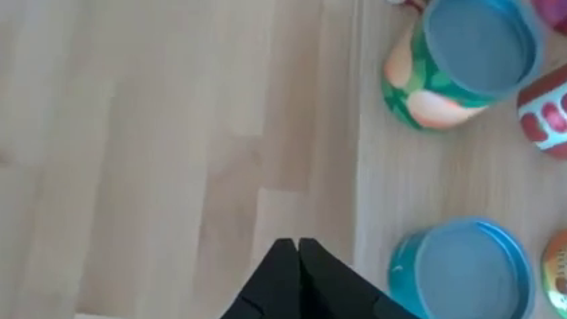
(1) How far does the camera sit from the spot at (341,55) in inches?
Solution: 17.7 inches
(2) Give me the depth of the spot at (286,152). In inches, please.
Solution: 16.1 inches
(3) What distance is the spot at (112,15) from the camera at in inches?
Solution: 16.2 inches
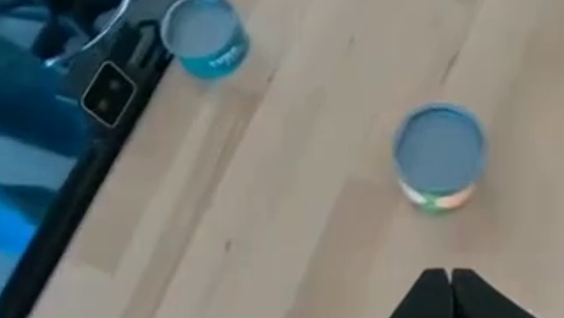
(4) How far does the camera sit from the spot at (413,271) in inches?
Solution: 15.9 inches
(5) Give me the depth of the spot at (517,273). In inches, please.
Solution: 15.1 inches
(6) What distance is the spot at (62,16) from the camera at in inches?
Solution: 60.3 inches
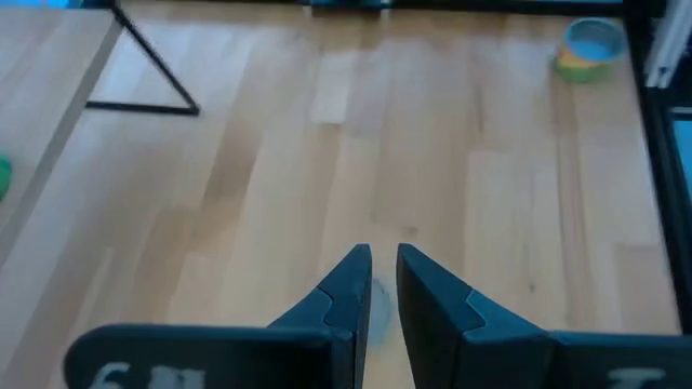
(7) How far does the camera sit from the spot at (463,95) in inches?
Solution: 16.2 inches
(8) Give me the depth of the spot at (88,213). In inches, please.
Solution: 15.6 inches
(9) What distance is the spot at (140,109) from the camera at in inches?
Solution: 17.5 inches
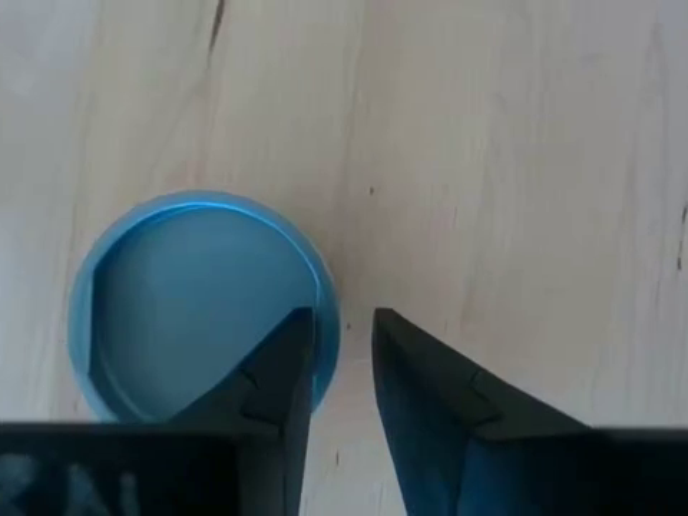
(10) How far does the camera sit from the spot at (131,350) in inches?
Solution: 4.4 inches
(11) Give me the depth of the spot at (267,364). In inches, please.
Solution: 3.0 inches
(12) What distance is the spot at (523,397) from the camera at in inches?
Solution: 2.7 inches
